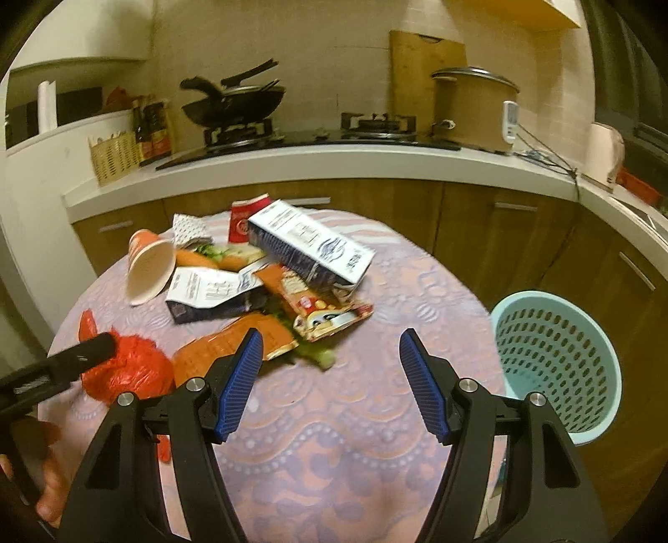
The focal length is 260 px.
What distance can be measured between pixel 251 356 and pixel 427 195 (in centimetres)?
46.9

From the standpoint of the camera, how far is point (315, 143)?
47.5 centimetres

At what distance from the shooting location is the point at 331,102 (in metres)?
0.821

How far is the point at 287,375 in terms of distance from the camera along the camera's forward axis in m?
0.201

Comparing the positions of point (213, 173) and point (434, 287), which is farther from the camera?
point (213, 173)

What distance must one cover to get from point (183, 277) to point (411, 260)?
0.279 metres

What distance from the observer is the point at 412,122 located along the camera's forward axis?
644mm

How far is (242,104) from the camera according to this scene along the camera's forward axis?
1.690ft

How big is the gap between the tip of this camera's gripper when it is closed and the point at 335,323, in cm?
8.3

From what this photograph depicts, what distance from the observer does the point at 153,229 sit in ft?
1.608

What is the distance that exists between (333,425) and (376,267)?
196mm

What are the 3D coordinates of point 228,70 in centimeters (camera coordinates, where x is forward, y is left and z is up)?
(70.4, 41.2, 78.3)

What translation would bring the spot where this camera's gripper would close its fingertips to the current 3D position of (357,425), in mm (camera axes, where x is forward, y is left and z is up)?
(34, -16, -76)

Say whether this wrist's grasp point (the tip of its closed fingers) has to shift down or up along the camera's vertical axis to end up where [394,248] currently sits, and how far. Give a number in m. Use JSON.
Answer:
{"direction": "up", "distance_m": 0.069}

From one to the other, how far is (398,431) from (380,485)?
44 mm

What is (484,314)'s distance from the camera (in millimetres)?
250

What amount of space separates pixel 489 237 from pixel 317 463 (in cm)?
57.9

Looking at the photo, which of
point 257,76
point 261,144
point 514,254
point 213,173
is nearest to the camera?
point 213,173

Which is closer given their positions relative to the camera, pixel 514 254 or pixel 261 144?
pixel 261 144

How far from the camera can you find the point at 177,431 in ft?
0.169

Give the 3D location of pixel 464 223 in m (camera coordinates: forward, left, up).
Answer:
(0.504, -0.284, 0.107)

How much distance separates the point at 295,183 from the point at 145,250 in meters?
0.291

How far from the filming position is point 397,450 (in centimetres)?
14.4

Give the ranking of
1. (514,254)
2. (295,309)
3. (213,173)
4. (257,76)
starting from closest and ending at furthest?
(295,309), (213,173), (514,254), (257,76)

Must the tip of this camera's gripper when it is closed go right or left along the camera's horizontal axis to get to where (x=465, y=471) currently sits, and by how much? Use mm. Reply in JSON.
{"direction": "right", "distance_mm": 29}

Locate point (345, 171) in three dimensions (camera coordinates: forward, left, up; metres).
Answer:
(0.432, -0.019, 0.180)
